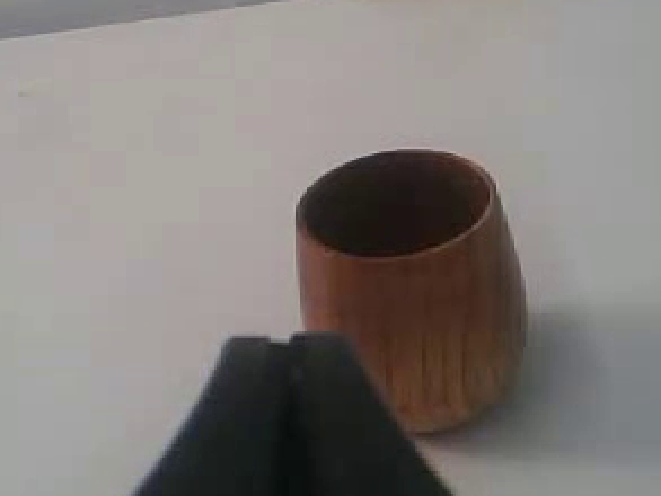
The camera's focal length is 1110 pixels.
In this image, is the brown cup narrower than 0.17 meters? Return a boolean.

true

